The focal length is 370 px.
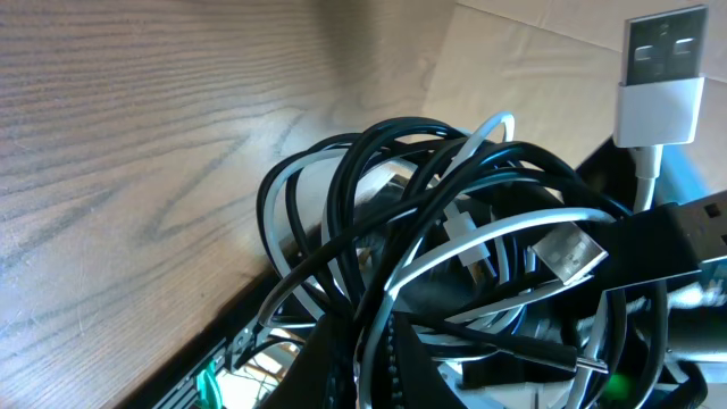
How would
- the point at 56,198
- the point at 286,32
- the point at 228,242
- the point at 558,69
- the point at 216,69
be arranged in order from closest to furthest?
the point at 56,198 < the point at 216,69 < the point at 286,32 < the point at 228,242 < the point at 558,69

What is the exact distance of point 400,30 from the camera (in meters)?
0.518

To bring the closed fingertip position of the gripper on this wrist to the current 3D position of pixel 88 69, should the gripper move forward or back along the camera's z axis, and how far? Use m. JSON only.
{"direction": "forward", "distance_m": 0.073}

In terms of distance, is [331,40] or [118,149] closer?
[118,149]

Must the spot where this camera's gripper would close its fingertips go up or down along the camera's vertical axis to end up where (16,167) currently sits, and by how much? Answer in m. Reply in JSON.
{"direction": "up", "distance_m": 0.050}

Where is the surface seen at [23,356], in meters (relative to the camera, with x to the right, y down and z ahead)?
(-0.187, 0.083, 0.200)

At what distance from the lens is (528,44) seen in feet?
2.393

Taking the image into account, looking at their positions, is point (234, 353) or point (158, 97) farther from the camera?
point (234, 353)

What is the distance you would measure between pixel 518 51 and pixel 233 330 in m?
0.721

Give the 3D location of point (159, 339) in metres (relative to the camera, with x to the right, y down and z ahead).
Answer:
(-0.173, 0.112, 0.306)

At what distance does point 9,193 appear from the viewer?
0.161 meters

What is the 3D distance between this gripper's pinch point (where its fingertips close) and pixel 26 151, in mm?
171

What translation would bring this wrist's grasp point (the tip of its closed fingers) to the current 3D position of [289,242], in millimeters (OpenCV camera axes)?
(-98, 15, 381)

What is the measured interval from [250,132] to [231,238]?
104mm

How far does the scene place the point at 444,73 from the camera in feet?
2.660

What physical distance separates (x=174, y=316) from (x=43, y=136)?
0.197 meters

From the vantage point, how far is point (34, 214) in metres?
0.174

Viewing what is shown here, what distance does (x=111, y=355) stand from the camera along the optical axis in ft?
0.861

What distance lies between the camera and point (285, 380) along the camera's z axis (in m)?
0.062

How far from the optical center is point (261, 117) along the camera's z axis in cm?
30.7

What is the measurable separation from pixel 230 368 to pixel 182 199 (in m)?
0.231

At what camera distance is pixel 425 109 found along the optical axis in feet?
2.828

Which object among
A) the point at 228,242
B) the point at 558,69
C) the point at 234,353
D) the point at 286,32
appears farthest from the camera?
the point at 558,69

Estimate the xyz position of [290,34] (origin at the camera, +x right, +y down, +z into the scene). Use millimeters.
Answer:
(-61, -137, 295)

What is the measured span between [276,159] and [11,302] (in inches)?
8.64

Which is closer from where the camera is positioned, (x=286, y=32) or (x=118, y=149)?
(x=118, y=149)

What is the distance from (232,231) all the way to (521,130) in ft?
2.247
